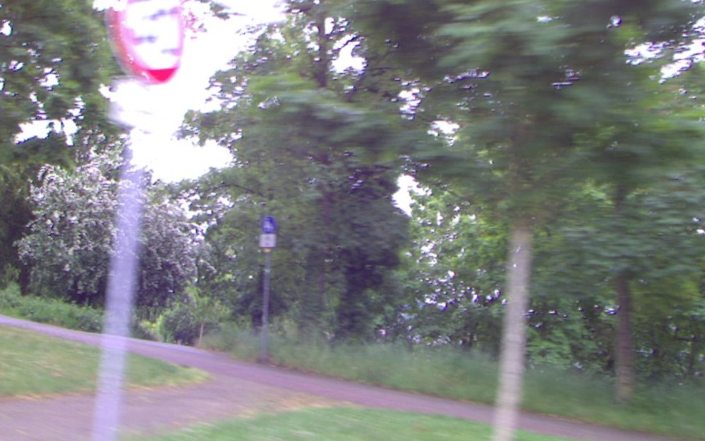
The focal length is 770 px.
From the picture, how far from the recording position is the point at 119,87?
11.0 ft

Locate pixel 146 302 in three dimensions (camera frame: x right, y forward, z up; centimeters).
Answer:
(-803, 2899, -305)

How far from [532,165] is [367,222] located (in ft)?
36.1

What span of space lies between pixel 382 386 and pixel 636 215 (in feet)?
18.3

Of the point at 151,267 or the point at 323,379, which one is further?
the point at 151,267

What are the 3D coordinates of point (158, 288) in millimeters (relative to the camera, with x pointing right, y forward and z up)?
(-7475, 28658, -2513)

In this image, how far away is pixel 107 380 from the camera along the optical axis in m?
10.8

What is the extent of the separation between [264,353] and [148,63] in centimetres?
1398

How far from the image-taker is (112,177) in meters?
31.9

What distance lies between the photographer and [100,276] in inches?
1074

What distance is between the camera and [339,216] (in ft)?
59.9

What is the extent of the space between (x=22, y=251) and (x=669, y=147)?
27.3 m

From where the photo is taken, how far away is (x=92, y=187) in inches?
1187

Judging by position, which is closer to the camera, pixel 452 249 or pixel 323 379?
pixel 323 379

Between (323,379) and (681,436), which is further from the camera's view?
(323,379)

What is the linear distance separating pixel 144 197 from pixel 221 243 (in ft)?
11.0

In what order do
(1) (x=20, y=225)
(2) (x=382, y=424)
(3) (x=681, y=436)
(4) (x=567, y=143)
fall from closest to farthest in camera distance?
(4) (x=567, y=143) < (2) (x=382, y=424) < (3) (x=681, y=436) < (1) (x=20, y=225)

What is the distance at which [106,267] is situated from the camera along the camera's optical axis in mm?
27164

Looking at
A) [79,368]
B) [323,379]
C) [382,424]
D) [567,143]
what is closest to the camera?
[567,143]

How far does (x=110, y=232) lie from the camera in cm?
2714

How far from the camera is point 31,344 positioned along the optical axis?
42.7ft

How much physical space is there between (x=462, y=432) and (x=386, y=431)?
113 centimetres

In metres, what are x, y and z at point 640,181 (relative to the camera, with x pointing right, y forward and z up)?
(2.40, 6.93, 0.30)
